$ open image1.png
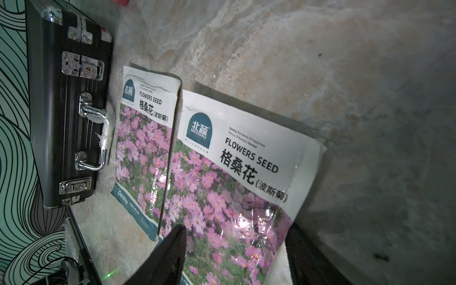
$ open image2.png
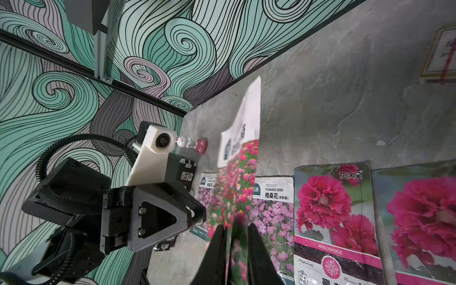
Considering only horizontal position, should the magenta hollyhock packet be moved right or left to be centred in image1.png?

right

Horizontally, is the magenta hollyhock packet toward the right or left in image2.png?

right

